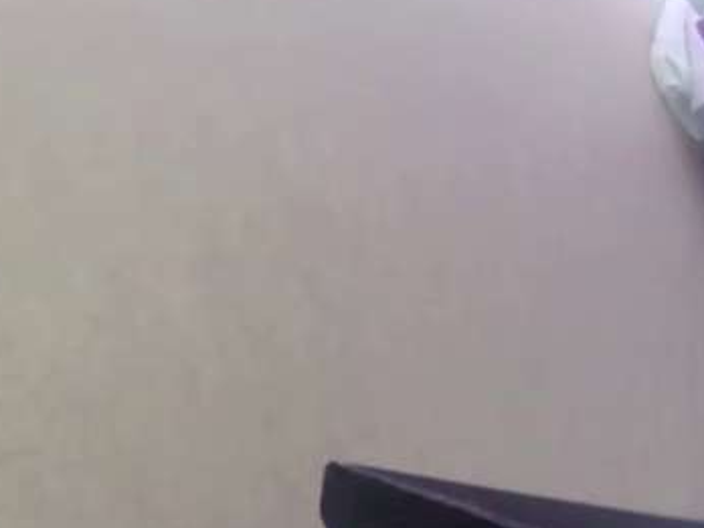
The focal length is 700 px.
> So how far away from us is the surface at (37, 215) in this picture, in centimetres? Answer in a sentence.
The surface at (37, 215) sits about 23 centimeters away.
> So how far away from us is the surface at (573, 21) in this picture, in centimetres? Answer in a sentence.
The surface at (573, 21) sits about 59 centimeters away.
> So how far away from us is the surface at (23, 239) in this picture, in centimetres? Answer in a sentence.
The surface at (23, 239) sits about 23 centimeters away.
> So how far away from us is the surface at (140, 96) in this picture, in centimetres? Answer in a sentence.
The surface at (140, 96) sits about 28 centimeters away.
